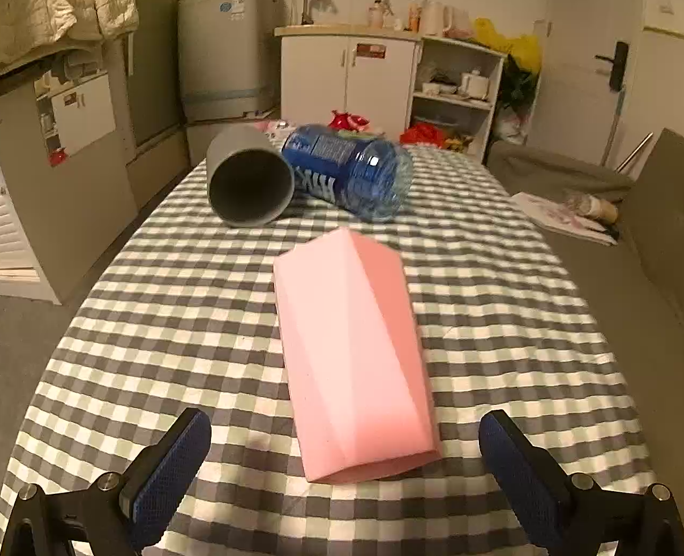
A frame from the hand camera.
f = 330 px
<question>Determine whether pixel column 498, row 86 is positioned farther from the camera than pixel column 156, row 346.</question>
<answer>Yes.</answer>
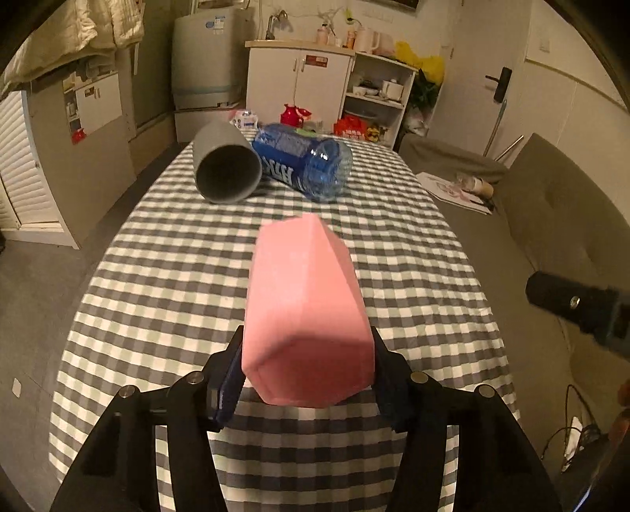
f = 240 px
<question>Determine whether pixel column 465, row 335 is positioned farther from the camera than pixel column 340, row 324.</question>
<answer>Yes.</answer>
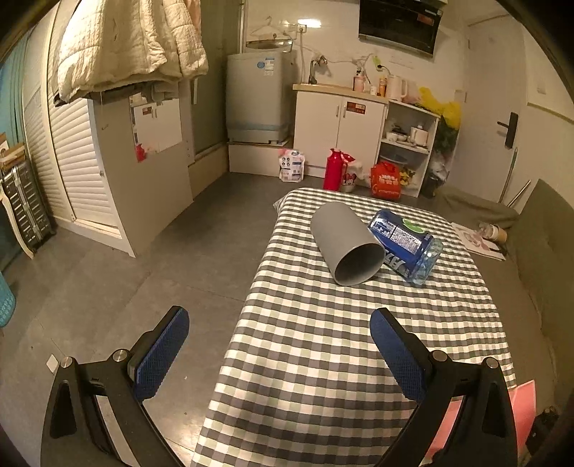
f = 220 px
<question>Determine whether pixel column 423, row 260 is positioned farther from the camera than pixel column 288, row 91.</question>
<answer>No.</answer>
